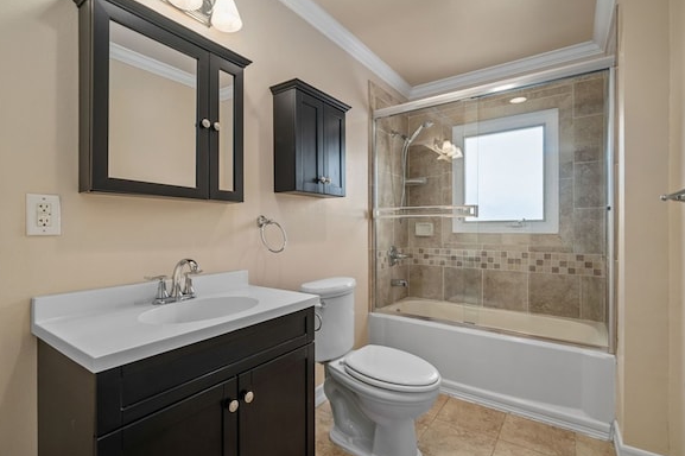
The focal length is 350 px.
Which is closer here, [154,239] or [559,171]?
[154,239]

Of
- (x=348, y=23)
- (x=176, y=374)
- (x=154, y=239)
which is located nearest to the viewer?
(x=176, y=374)

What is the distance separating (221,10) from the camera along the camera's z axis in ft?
4.82

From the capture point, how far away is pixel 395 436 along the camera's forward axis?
1.60 metres

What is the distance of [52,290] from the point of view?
42.2 inches

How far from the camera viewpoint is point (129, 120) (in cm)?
121

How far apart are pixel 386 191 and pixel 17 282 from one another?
7.63 ft

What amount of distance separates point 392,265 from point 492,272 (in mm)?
794

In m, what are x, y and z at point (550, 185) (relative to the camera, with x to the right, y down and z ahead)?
(1.53, -0.31, 2.62)

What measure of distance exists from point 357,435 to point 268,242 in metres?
1.07

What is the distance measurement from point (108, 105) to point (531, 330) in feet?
8.96

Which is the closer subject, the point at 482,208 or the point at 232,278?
the point at 232,278

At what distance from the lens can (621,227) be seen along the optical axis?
1667mm

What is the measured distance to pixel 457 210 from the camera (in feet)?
9.25

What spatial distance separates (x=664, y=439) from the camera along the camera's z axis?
61.4 inches

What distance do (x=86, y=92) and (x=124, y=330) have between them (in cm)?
78

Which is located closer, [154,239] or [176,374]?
[176,374]

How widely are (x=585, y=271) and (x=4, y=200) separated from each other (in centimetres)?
307

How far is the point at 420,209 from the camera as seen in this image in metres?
2.93

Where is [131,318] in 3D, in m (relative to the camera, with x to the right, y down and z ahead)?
(-0.65, 0.28, 1.06)

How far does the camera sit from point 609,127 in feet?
6.74

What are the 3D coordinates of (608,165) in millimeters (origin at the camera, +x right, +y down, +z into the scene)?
(1554, -364, 2083)

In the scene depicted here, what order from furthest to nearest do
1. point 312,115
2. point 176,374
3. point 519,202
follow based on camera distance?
point 519,202
point 312,115
point 176,374
